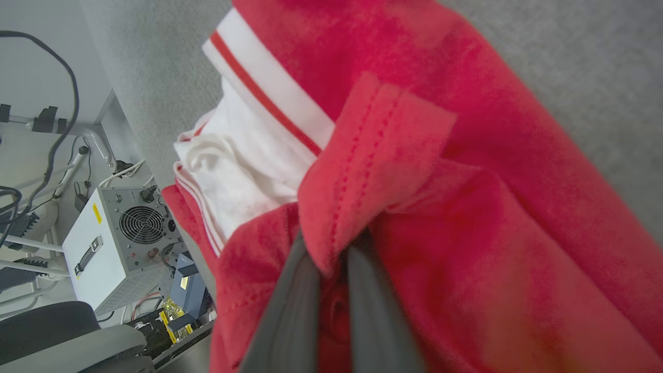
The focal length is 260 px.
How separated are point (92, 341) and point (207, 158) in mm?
216

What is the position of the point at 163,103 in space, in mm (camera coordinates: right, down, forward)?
(-116, -54, 177)

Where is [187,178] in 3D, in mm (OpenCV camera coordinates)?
(-86, -2, 154)

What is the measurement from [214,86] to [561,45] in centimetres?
15.7

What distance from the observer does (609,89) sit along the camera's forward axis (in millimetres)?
68

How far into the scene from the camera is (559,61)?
7.3 centimetres

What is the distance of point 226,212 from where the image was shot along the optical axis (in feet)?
0.439

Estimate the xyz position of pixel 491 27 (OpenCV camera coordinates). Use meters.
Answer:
(0.053, -0.050, 0.081)

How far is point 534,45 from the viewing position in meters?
0.076

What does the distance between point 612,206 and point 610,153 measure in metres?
0.015

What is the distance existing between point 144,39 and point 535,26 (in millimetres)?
229

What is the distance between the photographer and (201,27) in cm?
14.9

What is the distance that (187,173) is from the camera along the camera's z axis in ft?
0.506

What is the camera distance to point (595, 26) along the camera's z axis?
0.069m

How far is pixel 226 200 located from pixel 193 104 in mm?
71

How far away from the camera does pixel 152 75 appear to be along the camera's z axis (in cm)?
17.8

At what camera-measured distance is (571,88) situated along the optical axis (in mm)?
72
